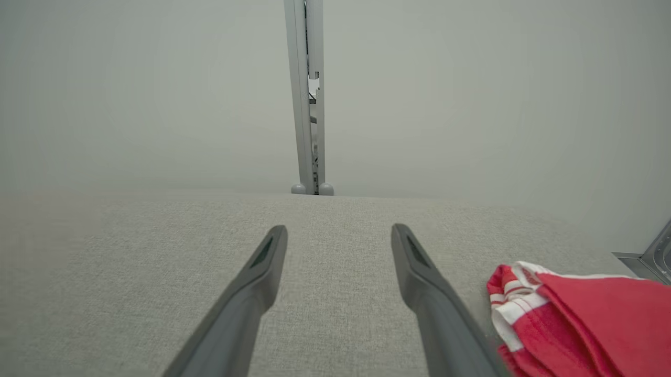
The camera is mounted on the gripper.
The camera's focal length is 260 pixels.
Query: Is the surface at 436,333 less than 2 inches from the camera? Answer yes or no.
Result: no
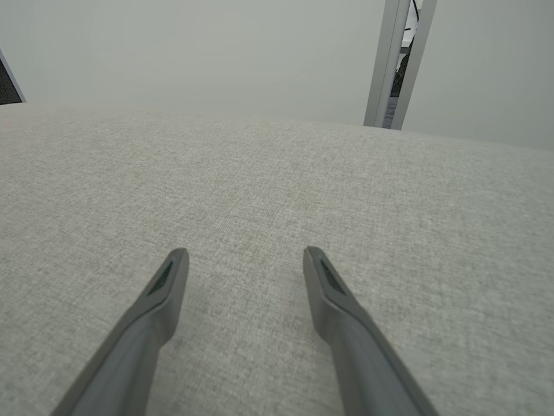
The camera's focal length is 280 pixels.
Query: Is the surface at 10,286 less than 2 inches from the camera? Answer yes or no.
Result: no
